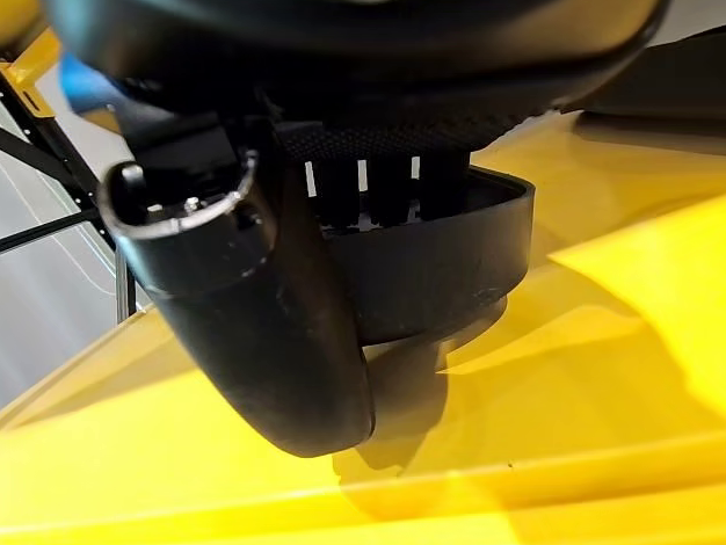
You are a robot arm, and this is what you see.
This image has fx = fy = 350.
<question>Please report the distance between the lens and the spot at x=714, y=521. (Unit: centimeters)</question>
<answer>6.4 centimeters</answer>
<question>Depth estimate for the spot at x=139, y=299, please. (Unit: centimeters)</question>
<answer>62.1 centimeters</answer>
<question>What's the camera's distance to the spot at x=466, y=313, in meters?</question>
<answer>0.086 meters</answer>
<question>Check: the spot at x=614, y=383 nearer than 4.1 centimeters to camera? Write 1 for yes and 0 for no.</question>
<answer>0</answer>
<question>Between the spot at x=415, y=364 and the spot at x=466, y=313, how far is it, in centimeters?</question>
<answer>4.6 centimeters</answer>
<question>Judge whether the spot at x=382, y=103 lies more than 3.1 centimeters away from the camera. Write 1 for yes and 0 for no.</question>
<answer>1</answer>
